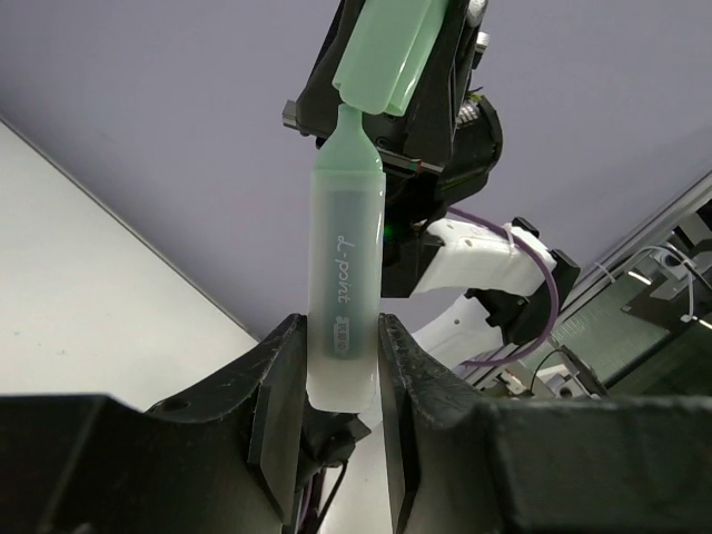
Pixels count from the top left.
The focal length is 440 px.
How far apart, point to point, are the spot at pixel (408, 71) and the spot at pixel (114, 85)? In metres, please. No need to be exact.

0.74 m

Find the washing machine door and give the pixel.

No washing machine door in view

